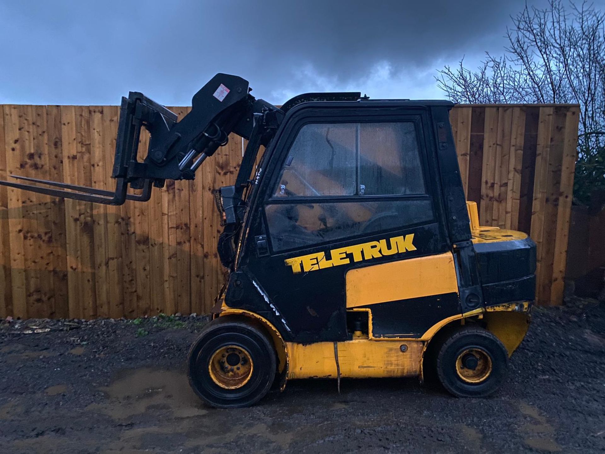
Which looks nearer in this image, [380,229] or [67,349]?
[380,229]

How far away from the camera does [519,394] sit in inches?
155

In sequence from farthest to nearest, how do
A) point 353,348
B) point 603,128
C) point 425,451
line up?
point 603,128, point 353,348, point 425,451

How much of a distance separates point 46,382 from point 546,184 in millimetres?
6401

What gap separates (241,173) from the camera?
3961 mm

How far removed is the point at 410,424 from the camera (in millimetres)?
3424

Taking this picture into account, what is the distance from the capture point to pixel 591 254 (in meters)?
6.20

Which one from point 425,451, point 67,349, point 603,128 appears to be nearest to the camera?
point 425,451

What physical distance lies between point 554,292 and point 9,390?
6.55 metres

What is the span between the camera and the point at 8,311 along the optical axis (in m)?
6.00

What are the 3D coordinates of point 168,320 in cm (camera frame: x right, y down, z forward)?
(-182, 127, 604)

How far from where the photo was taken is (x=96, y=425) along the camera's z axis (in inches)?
137

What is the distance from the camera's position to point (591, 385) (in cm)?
414

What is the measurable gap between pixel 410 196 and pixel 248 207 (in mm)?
1314

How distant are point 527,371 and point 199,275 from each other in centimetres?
409

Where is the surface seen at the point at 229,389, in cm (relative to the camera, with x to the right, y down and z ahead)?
(-61, 136, 373)

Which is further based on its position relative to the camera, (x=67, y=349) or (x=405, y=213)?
(x=67, y=349)

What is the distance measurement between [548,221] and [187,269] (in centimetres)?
500

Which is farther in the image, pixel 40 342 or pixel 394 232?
pixel 40 342

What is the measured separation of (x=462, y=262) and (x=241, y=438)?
7.20 feet

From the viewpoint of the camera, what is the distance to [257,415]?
3611 millimetres

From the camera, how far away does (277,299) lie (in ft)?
11.9

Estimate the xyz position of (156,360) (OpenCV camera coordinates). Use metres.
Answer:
(-1.60, 1.45, 4.84)
